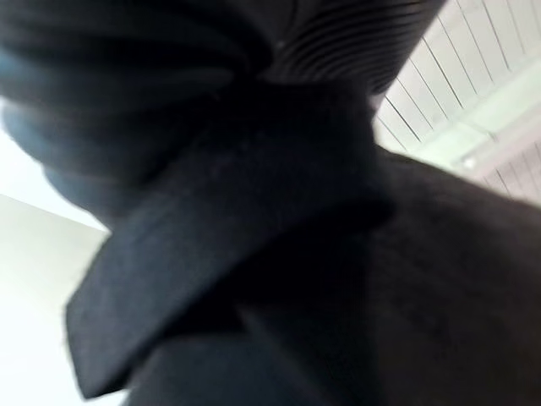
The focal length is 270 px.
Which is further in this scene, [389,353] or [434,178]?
[434,178]

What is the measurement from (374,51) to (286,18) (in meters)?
0.05

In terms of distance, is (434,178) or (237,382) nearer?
(237,382)

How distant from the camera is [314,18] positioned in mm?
73

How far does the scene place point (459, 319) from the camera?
0.143 feet

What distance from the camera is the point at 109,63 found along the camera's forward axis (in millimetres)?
43

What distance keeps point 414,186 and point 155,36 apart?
55 mm

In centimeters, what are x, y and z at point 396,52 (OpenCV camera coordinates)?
(5.4, -6.3, 10.4)

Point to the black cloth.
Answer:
[254,253]

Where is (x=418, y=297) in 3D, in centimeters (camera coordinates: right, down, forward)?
(2.6, 1.4, 4.4)

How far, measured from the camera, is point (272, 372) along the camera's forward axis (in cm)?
3.9

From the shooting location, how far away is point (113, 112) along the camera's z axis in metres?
0.05

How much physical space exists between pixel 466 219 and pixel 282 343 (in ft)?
0.14

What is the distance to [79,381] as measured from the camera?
0.191 ft

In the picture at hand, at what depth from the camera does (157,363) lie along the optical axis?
0.152ft

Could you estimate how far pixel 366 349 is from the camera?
0.130ft

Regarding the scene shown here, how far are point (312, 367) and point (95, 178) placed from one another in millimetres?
58
